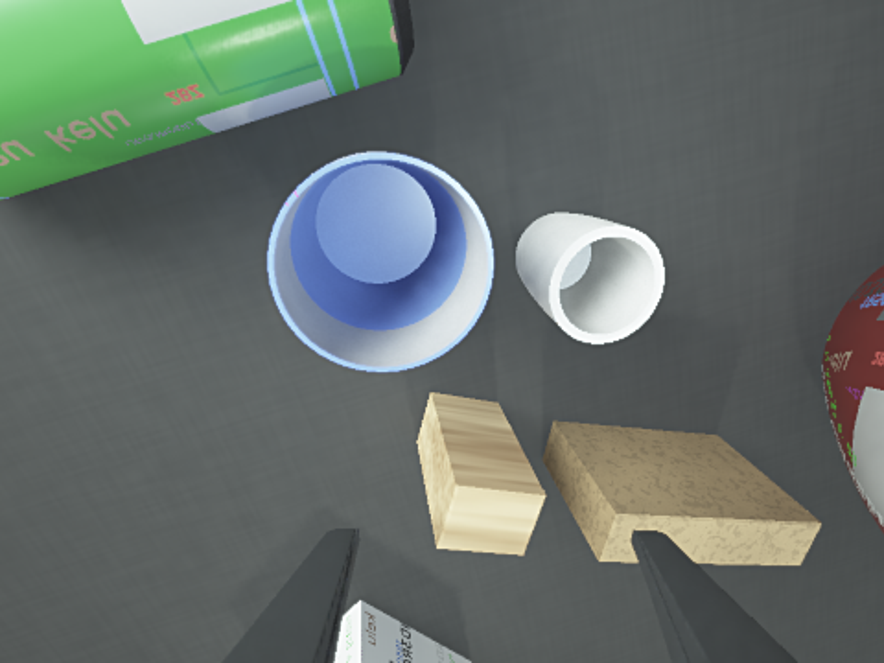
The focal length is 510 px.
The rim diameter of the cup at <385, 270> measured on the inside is 0.047 metres.
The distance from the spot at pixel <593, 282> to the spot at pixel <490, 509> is 0.086 metres.
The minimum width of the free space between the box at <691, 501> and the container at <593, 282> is 0.052 metres.
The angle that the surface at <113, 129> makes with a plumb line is 37 deg.
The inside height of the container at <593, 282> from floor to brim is 0.041 metres.
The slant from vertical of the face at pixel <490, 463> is 0 deg.
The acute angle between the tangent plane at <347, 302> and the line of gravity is 5 deg.
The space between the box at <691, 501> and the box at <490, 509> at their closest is 0.026 metres.
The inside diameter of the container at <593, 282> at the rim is 0.029 metres.
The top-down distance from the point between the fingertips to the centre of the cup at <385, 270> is 0.066 metres.
